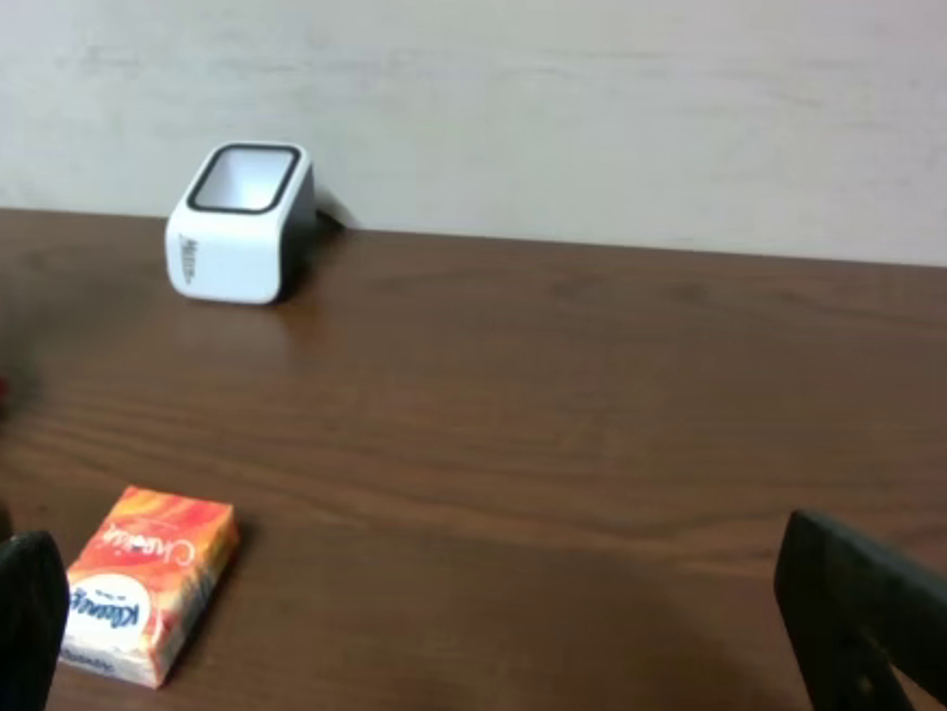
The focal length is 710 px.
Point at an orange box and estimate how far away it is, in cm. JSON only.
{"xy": [148, 566], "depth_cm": 27.3}
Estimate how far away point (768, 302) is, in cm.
50.9
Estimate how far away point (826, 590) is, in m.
0.08
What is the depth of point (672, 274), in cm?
55.0
